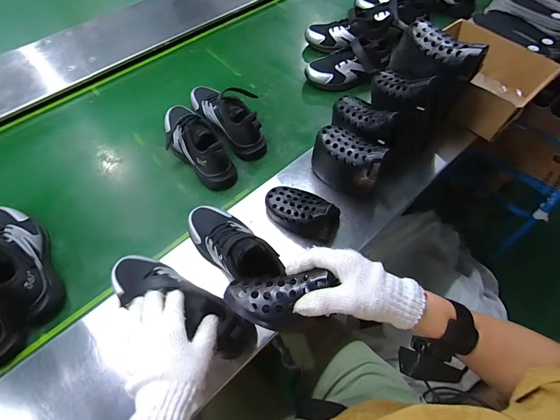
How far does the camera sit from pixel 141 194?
0.665 m

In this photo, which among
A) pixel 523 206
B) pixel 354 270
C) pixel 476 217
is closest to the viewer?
pixel 354 270

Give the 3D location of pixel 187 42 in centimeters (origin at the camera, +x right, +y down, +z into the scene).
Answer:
(-28.0, -50.5, 91.4)

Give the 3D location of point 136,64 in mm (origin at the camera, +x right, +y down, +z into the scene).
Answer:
(-414, -419, 872)

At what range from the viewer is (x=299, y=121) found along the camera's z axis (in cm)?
76.1

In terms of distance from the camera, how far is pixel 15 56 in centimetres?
84.9

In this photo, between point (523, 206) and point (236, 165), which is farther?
point (523, 206)

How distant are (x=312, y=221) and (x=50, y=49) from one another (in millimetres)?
919

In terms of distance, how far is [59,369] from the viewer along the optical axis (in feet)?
1.525

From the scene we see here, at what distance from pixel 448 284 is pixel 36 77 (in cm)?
136.2

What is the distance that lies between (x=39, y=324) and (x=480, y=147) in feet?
4.282

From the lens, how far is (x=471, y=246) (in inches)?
56.44

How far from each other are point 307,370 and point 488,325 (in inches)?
16.88

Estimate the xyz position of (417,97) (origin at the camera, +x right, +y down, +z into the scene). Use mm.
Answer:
(245, -201, 540)

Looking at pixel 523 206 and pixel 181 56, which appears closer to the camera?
pixel 181 56

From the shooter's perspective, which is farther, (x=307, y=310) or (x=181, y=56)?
(x=181, y=56)

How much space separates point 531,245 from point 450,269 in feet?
1.790

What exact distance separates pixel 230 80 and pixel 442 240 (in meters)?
0.873

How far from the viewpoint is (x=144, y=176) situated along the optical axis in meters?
0.688

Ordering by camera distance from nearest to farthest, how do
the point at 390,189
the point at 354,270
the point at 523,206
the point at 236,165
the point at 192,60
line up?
the point at 354,270 < the point at 390,189 < the point at 236,165 < the point at 192,60 < the point at 523,206

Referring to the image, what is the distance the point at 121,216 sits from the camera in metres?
0.635

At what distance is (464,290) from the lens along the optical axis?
973 millimetres

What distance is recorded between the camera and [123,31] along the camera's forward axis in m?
0.944
